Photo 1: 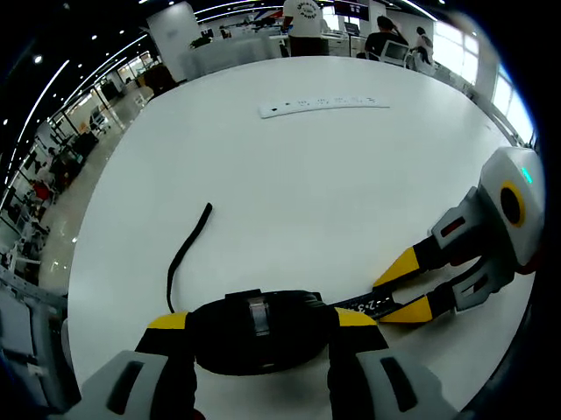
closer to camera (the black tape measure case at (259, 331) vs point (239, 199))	the black tape measure case at (259, 331)
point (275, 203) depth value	20.9 cm
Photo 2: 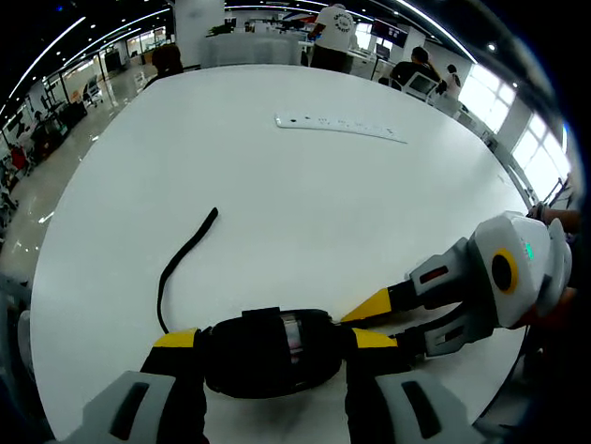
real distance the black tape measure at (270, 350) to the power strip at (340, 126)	38.4 cm
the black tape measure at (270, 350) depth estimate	7.4 cm
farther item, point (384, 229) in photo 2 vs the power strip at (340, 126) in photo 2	the power strip at (340, 126) in photo 2
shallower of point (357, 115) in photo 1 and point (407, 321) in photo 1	point (407, 321) in photo 1
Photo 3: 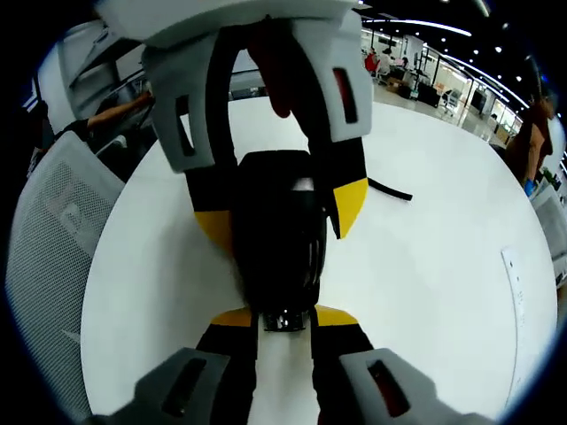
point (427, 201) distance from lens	18.5 cm
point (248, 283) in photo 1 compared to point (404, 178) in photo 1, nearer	point (248, 283) in photo 1
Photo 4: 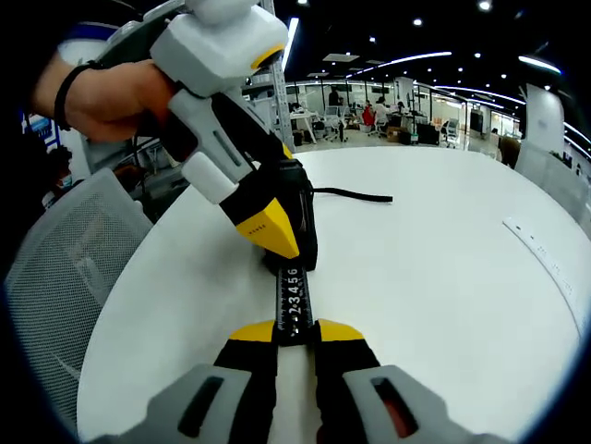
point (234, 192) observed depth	11.1 cm
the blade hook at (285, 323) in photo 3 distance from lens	10.8 cm
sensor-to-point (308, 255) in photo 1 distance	17.4 cm
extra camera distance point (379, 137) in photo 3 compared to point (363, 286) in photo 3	13.4 cm
